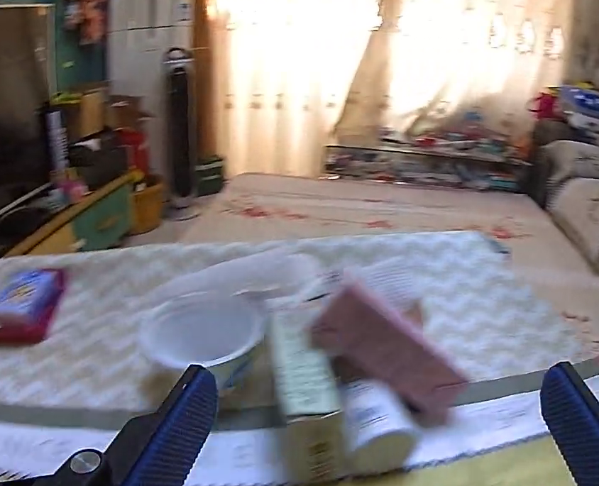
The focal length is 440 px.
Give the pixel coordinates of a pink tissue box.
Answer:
(389, 352)

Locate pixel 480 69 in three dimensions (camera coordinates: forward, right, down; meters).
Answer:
(2.525, 1.148, -1.155)

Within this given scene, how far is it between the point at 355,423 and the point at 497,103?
2.87m

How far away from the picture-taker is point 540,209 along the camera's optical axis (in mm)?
2181

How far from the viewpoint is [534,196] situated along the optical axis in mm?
2317

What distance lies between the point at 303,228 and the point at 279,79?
1.32m

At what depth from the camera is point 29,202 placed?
65.01 inches

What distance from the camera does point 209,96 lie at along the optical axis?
275.6 centimetres

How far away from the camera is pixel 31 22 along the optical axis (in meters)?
1.44

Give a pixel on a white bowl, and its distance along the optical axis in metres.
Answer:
(204, 338), 0.341 metres

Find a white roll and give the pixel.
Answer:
(378, 420)

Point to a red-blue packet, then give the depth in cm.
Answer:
(23, 303), 37.0 cm

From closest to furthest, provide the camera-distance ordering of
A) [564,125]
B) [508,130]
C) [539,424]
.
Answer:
[539,424] < [564,125] < [508,130]

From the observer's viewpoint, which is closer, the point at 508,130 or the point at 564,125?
the point at 564,125

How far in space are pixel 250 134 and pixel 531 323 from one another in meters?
2.69

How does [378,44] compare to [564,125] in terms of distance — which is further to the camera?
[378,44]

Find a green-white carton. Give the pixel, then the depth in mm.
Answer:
(307, 406), 221 mm

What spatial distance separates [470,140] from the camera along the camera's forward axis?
257.4cm

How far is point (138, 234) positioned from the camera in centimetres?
219.3

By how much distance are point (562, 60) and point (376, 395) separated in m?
3.01

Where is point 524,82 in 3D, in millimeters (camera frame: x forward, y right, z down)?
(2494, 1462, -1097)

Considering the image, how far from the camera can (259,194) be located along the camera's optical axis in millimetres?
2326
